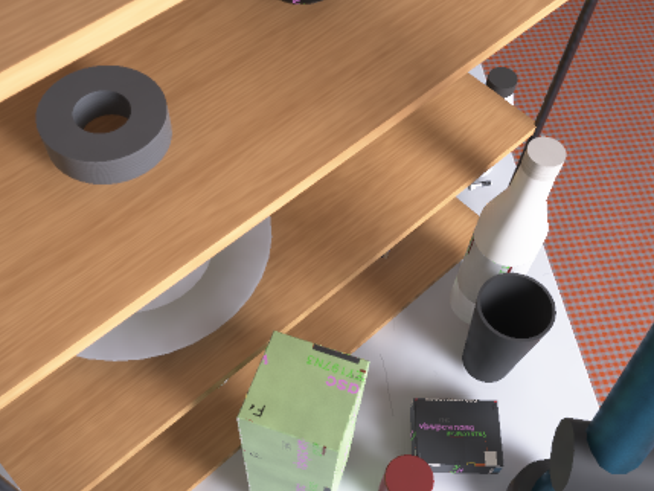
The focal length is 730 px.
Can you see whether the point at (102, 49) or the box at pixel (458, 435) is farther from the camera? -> box at pixel (458, 435)
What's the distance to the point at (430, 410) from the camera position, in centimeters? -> 66.7
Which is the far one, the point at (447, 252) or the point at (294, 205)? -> point at (447, 252)
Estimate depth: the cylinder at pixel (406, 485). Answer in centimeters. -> 60.4
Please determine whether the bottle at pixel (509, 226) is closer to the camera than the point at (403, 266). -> yes
